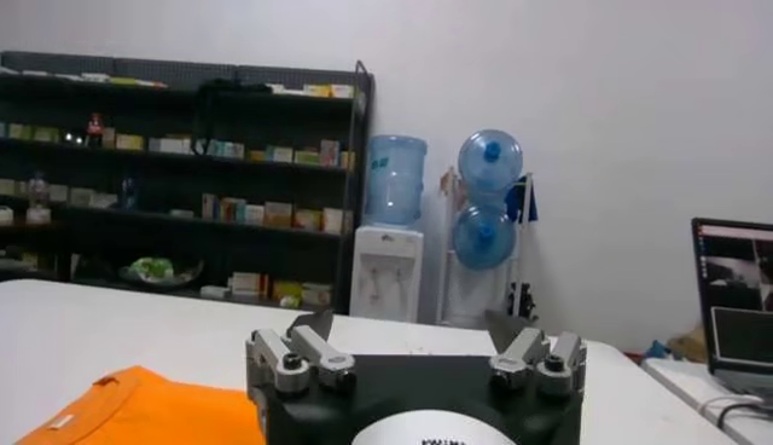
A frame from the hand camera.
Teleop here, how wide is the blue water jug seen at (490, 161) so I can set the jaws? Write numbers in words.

Twenty-six centimetres

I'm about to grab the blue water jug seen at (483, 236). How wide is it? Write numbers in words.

Twenty-six centimetres

